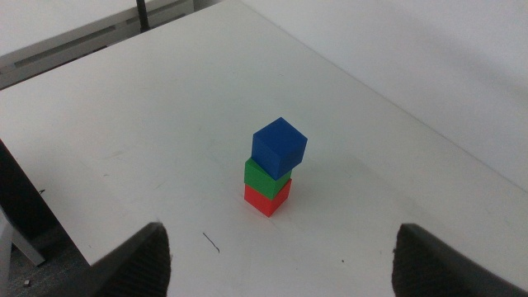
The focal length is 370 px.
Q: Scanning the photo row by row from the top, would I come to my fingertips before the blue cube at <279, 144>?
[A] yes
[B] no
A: [B] no
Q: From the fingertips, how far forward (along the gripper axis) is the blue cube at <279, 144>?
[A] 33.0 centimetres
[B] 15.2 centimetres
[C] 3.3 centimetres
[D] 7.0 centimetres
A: [A] 33.0 centimetres
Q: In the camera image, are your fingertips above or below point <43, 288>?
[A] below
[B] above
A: [B] above
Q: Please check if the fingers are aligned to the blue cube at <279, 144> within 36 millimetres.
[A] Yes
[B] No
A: [B] No
